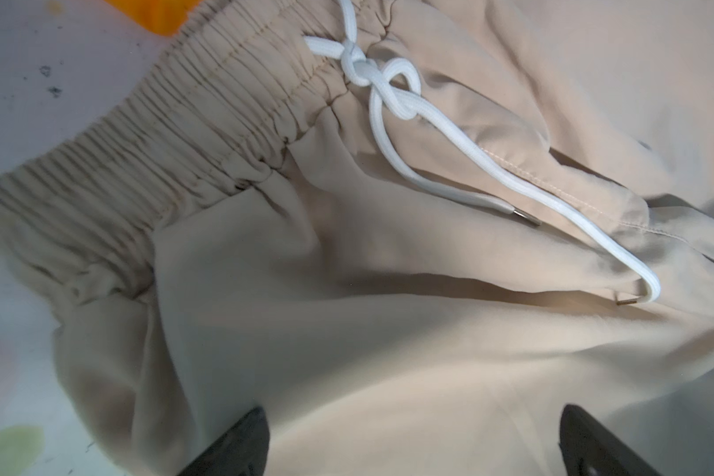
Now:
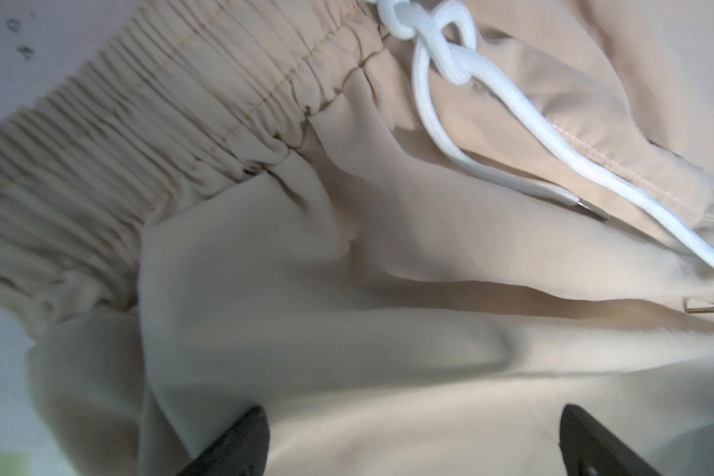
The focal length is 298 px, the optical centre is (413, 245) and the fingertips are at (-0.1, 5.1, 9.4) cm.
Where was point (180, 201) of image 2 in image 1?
[184, 210]
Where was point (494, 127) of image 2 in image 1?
[438, 151]
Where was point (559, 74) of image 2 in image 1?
[487, 111]
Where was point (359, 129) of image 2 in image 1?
[327, 154]
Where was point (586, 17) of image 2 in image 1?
[515, 63]
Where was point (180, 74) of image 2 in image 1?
[187, 114]
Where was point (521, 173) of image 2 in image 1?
[465, 187]
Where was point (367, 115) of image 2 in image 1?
[334, 143]
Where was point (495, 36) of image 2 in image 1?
[440, 79]
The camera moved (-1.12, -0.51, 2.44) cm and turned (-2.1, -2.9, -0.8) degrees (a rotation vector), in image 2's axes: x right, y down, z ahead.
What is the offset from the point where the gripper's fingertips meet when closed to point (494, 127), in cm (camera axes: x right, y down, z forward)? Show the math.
In image 1: (438, 151)
Lens distortion: small
Corrected for the turn = (438, 151) rotated by (2.1, 2.9, 0.8) degrees = (455, 139)
Parallax in x = 455 - 494 = -39 px
Pixels from centre = 455 - 413 = 42 px
Depth = (focal length * move right - pixels from centre * move ahead) / parallax = (298 * (-1.12) - 42 * 2.44) / (-39) = (-333.76 - 102.48) / (-39) = -436.24 / (-39) = 11.2 cm
Right of the camera: about 3.0 cm
Down from the camera: about -4.1 cm
Offset = (right, down, depth) - fingertips = (3.0, -4.1, 11.2) - (-0.1, 5.1, 9.4) = (3.1, -9.2, 1.8) cm
Between the fingers? no
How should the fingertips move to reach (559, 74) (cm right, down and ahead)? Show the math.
In image 1: (487, 111)
Lens distortion: small
Corrected for the turn = (487, 111) rotated by (2.1, 2.9, 0.8) degrees = (507, 97)
Parallax in x = 507 - 559 = -52 px
Pixels from centre = 507 - 413 = 94 px
Depth = (focal length * move right - pixels from centre * move ahead) / parallax = (298 * (-1.12) - 94 * 2.44) / (-52) = (-333.76 - 229.36) / (-52) = -563.12 / (-52) = 10.8 cm
Right of the camera: about 5.3 cm
Down from the camera: about -5.8 cm
Offset = (right, down, depth) - fingertips = (5.3, -5.8, 10.8) - (-0.1, 5.1, 9.4) = (5.4, -10.9, 1.4) cm
Between the fingers? no
